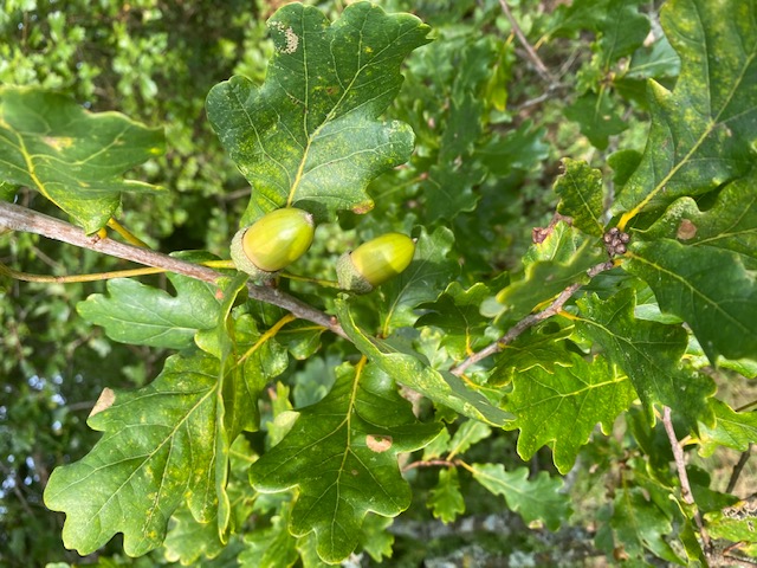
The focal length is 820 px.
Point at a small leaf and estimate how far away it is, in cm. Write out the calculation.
Pixel: (344, 459)
Endpoints: (299, 535), (389, 379)
Size in the image = sqrt((389 - 299)^2 + (535 - 379)^2) = 180 px
True size: about 5.3 cm
Distance = focal length * true size / size in the image = 820 * 5.3 / 180 = 24.1 cm
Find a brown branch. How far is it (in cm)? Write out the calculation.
Pixel: (529, 322)
Endpoints: (453, 374), (612, 263)
Size in the image = sqrt((612 - 453)^2 + (374 - 263)^2) = 194 px
True size: about 5.6 cm
Distance = focal length * true size / size in the image = 820 * 5.6 / 194 = 23.7 cm
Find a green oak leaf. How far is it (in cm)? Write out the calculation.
Pixel: (144, 460)
Endpoints: (73, 548), (218, 363)
Size in the image = sqrt((218 - 73)^2 + (548 - 363)^2) = 235 px
True size: about 6.8 cm
Distance = focal length * true size / size in the image = 820 * 6.8 / 235 = 23.7 cm
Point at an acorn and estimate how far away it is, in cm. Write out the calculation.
Pixel: (272, 241)
Endpoints: (235, 264), (311, 218)
Size in the image = sqrt((311 - 235)^2 + (264 - 218)^2) = 89 px
True size: about 2.4 cm
Distance = focal length * true size / size in the image = 820 * 2.4 / 89 = 22.1 cm
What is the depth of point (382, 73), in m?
0.22
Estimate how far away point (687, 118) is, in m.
0.20
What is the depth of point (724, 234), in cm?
19.4
